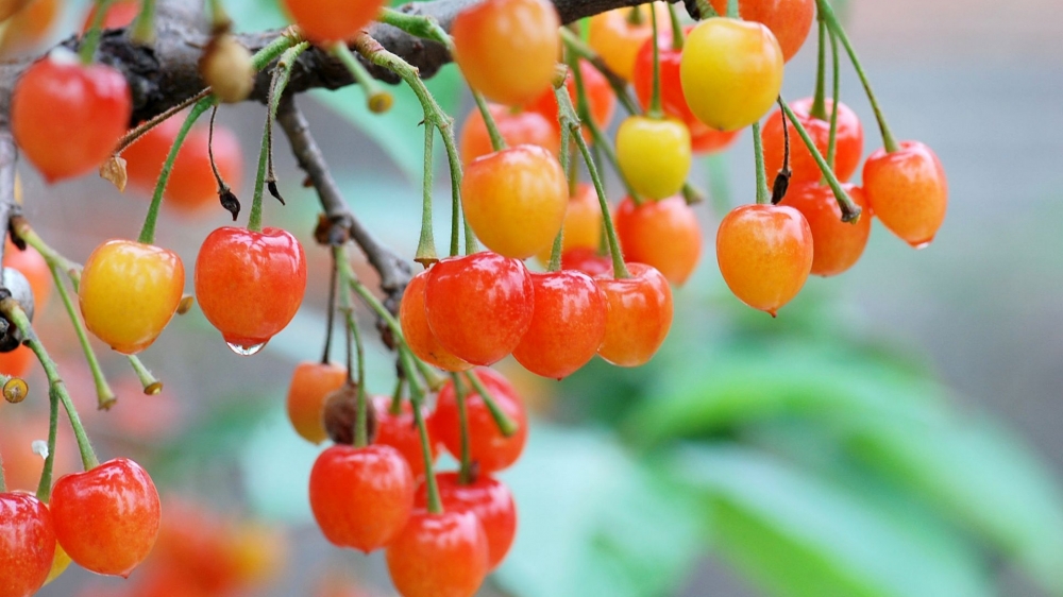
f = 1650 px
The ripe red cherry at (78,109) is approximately 0.7 inches in width.
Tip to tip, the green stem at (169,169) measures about 1.1 inches.
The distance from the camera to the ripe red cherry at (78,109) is 9.6 inches.
